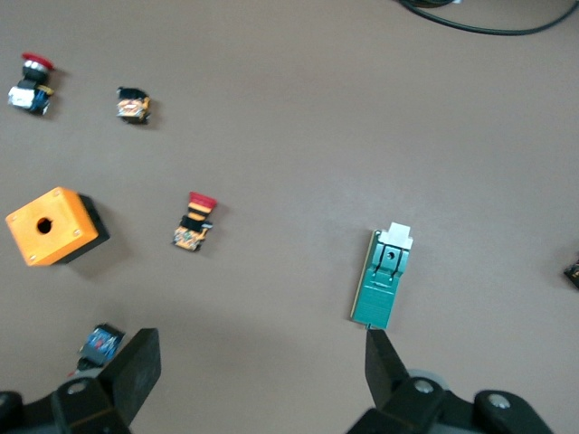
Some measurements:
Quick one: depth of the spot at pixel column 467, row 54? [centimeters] Around 49.7 centimeters
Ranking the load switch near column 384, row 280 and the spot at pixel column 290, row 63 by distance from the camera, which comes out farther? The spot at pixel column 290, row 63
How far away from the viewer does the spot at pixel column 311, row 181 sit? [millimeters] Around 488 millimeters
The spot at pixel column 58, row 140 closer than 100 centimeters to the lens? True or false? True
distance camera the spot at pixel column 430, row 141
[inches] Around 19.1 inches
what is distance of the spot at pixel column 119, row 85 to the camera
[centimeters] Around 51.8 centimeters
